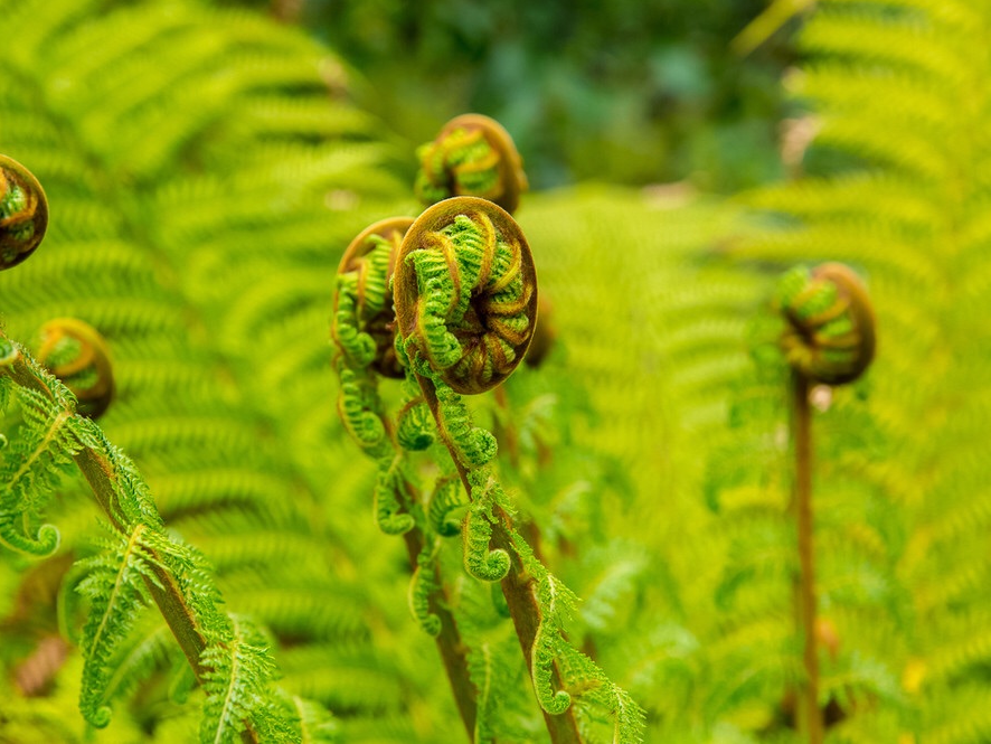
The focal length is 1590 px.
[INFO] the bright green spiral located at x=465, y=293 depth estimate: 41.8 centimeters
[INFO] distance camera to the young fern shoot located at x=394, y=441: 50.1 centimeters
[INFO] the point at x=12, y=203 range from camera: 43.9 centimeters
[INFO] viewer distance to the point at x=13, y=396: 46.2 centimeters
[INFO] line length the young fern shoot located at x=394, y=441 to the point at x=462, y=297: 9.6 centimeters
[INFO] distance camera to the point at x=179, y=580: 46.5 centimeters
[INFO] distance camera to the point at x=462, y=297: 41.7 centimeters
